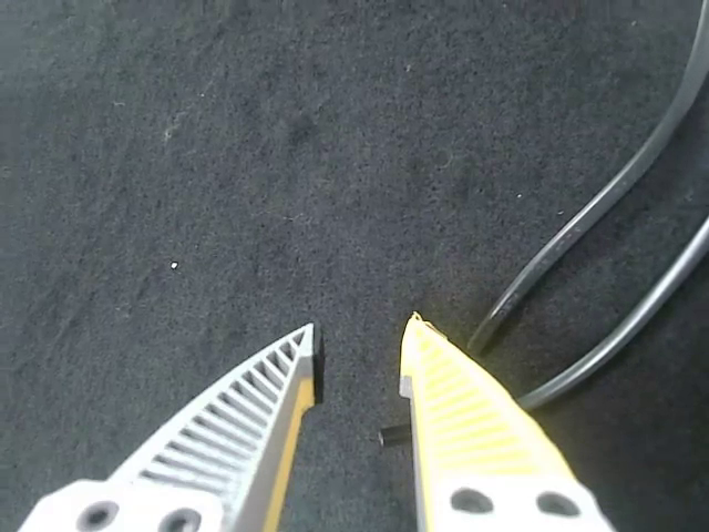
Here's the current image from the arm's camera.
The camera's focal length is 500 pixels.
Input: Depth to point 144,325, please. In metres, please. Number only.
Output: 0.181
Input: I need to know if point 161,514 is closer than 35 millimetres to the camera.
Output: Nope.
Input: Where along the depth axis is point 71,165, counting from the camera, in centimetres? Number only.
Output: 20.6
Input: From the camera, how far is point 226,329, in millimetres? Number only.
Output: 170
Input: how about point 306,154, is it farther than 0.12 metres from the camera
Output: Yep.
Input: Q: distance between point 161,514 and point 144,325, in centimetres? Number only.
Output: 11.9
